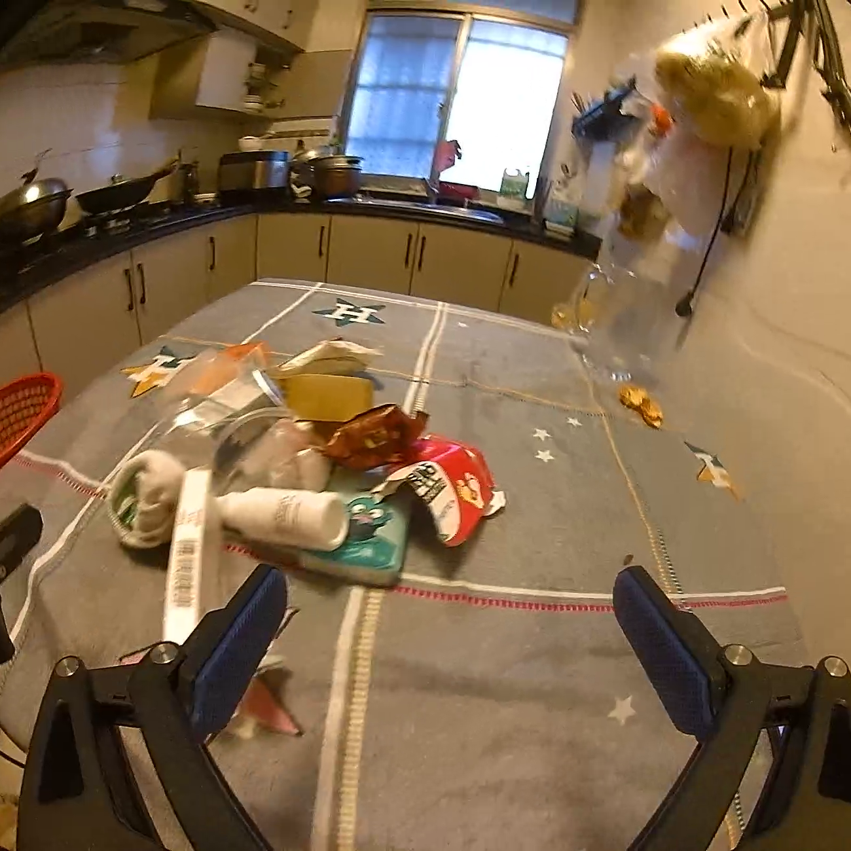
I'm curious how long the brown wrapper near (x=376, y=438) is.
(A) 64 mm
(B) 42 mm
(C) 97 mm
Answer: A
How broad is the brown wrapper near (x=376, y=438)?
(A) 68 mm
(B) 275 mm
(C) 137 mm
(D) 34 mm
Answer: D
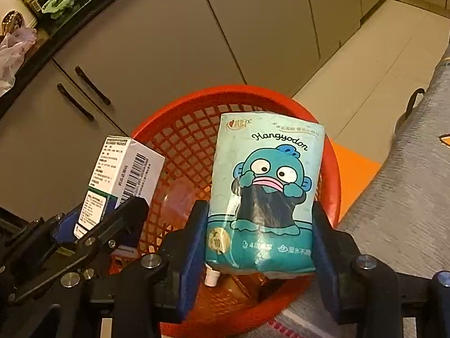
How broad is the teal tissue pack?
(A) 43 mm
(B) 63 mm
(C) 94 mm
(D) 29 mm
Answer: A
